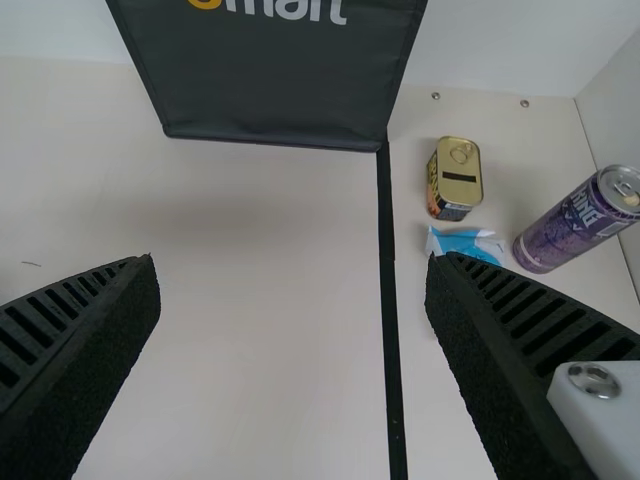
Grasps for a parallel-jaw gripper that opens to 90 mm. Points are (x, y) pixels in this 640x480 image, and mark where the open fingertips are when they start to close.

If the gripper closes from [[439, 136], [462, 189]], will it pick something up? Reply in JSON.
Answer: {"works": false, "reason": "finger_hits_object"}

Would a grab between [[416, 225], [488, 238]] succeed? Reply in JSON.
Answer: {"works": false, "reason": "misses"}

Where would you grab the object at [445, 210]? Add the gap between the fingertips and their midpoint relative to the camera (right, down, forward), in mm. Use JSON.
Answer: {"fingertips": [[420, 201], [482, 207]], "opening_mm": 79, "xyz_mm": [164, -44, 491]}

